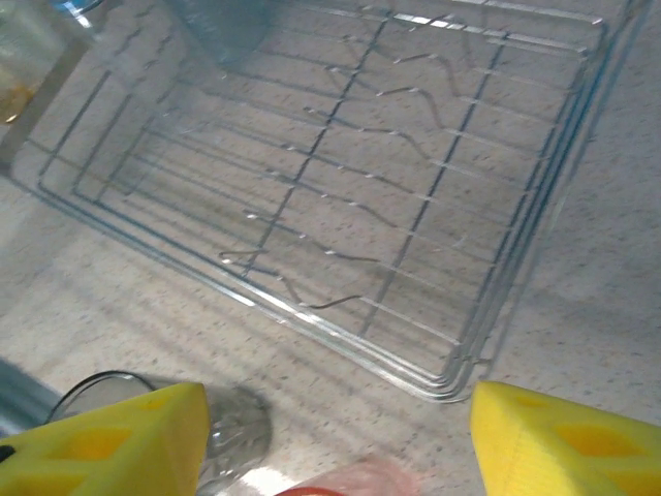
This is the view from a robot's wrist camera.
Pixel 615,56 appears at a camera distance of 33.1 centimetres.
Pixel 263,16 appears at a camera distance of 45.1 centimetres.
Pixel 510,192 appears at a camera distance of 31.9 centimetres.
